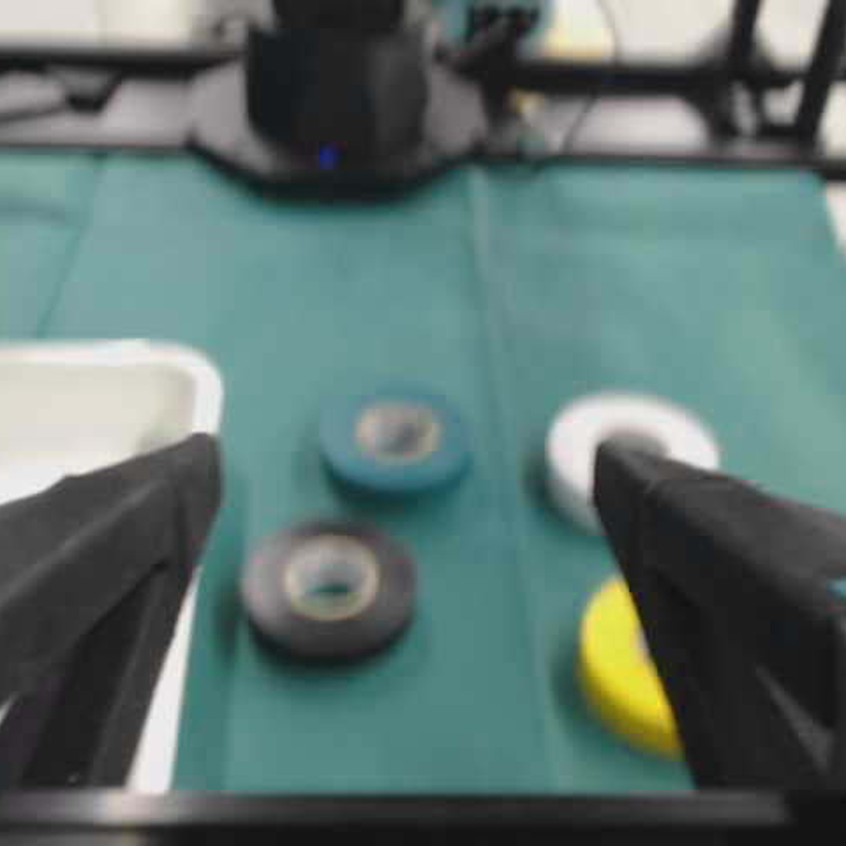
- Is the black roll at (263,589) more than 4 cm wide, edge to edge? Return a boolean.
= true
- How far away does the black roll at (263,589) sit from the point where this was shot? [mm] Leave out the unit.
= 450
